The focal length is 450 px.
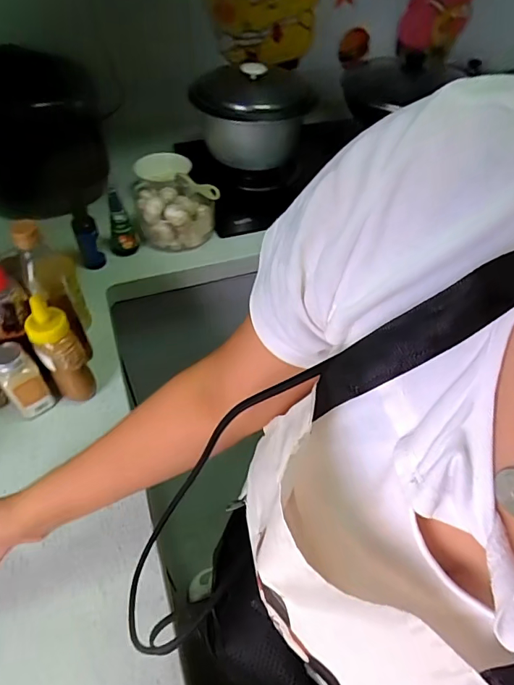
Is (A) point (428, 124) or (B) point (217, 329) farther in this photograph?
(B) point (217, 329)

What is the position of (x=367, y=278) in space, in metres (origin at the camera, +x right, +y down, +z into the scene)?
(0.055, -0.032, 0.226)

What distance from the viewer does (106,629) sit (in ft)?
1.65

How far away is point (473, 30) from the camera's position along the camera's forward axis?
1.33 metres

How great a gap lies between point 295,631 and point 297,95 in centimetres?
134.3

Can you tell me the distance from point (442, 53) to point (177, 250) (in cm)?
107.0

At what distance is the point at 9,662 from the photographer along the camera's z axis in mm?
477

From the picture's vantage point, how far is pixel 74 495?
16.20 inches

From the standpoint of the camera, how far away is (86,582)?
0.53 m

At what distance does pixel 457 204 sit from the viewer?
19.4 cm

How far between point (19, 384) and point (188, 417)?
33.9 cm

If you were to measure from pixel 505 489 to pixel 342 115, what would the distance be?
136.7 centimetres

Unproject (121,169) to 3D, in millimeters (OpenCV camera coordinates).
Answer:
(-326, -417, 1096)

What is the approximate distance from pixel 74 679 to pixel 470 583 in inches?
17.68

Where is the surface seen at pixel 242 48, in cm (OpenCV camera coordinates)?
(-3.8, -78.6, 121.1)

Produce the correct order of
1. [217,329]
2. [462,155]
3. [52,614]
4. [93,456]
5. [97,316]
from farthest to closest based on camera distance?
[217,329]
[97,316]
[52,614]
[93,456]
[462,155]

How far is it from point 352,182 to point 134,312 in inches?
32.24

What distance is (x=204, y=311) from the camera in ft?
3.48

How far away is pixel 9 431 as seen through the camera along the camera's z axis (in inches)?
25.77

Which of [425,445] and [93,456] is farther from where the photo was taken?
[93,456]

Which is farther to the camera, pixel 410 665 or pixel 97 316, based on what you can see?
pixel 97 316

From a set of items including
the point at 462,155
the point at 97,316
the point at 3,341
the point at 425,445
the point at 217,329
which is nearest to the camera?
the point at 462,155

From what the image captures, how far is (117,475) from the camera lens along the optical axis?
0.41 metres
